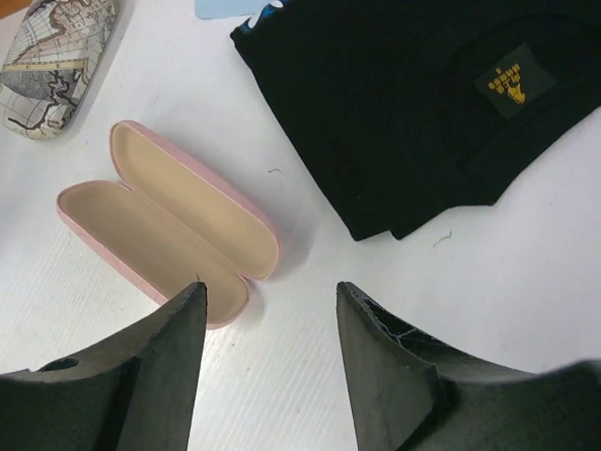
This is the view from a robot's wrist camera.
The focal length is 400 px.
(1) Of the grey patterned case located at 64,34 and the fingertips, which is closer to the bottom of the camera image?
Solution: the fingertips
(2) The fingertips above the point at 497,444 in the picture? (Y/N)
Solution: Y
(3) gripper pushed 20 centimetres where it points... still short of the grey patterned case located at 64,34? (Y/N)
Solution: Y
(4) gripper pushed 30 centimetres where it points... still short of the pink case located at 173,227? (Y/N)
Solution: N
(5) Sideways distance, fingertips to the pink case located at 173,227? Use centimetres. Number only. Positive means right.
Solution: -8
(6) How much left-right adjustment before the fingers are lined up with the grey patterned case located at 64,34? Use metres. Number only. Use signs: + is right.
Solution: -0.17
